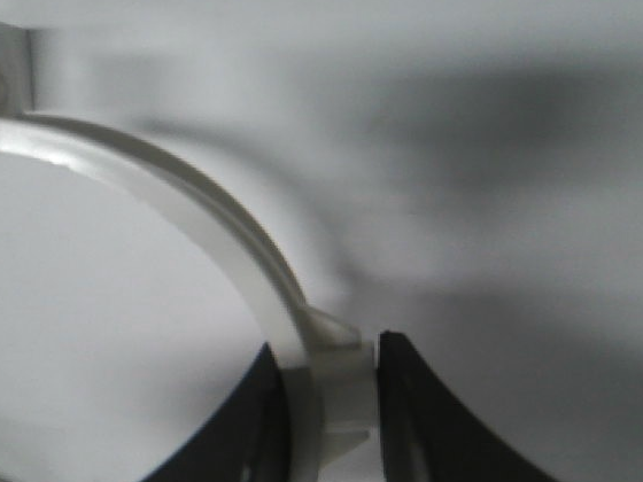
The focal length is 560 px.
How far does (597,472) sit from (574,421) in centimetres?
1.5

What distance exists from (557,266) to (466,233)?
24mm

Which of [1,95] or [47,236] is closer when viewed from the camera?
[1,95]

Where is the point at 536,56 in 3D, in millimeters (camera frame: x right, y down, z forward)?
(52, -44, 135)

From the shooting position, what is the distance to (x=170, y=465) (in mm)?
73

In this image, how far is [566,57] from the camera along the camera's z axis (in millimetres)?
134

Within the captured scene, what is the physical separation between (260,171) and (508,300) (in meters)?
0.072

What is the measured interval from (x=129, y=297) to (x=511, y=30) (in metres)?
0.123

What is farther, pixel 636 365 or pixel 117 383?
pixel 117 383

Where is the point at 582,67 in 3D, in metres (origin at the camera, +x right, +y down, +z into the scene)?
(0.062, -0.041, 0.134)

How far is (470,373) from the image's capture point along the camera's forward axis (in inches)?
5.87

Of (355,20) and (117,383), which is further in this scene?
(117,383)

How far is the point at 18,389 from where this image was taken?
0.551 ft

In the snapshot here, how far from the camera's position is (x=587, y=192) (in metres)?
0.138

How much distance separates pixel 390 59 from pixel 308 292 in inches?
2.49

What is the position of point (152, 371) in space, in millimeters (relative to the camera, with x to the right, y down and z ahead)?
(-48, 37, 164)

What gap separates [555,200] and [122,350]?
0.408 feet

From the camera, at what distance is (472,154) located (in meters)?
0.140

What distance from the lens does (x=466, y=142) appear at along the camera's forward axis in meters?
0.140

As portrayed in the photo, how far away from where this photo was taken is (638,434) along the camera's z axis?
14.6 cm

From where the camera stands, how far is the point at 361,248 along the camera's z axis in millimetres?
147
